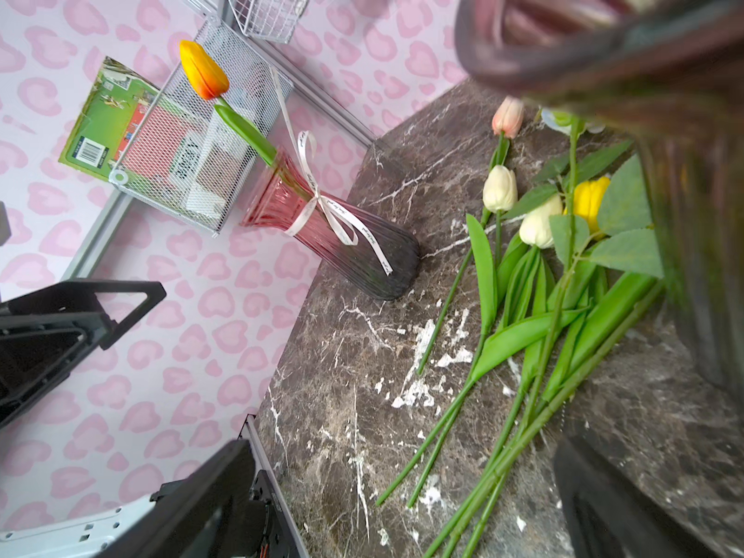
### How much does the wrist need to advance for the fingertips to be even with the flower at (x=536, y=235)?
About 19.6 cm, forward only.

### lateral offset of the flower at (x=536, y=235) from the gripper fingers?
11.8 cm to the right, approximately.

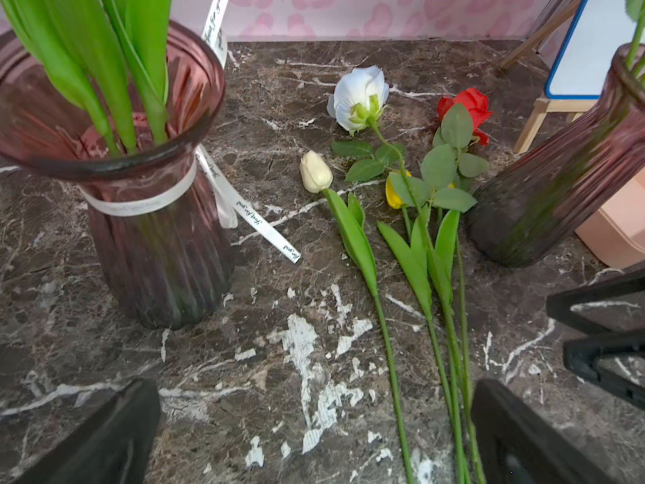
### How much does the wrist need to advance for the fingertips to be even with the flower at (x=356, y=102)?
About 35.8 cm, forward only.

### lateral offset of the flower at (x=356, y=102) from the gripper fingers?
5.2 cm to the right, approximately.

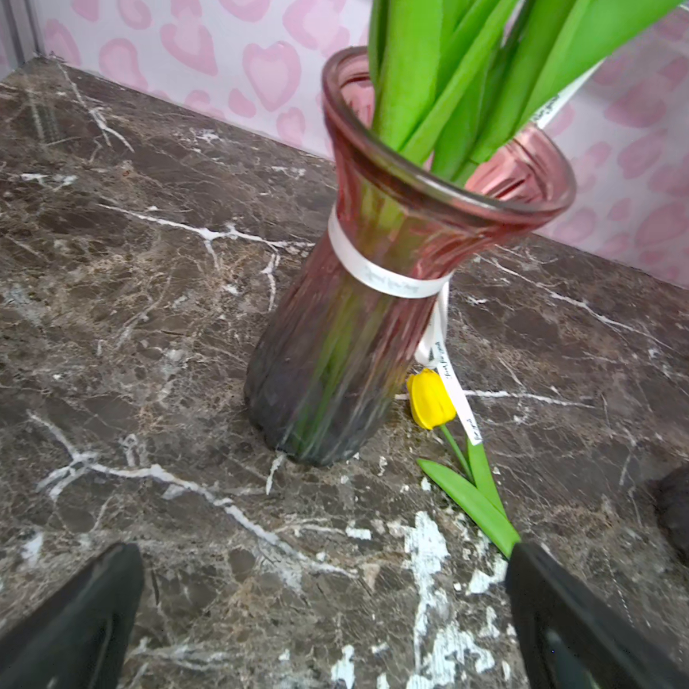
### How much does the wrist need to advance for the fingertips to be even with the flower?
About 19.1 cm, forward only.

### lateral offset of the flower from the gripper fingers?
8.4 cm to the right, approximately.

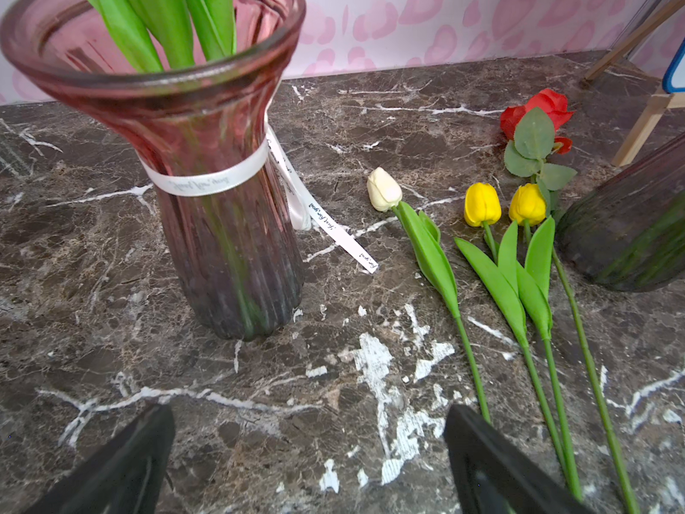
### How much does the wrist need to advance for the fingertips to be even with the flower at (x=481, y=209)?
About 23.1 cm, forward only.

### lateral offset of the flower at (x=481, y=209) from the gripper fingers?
18.4 cm to the right, approximately.

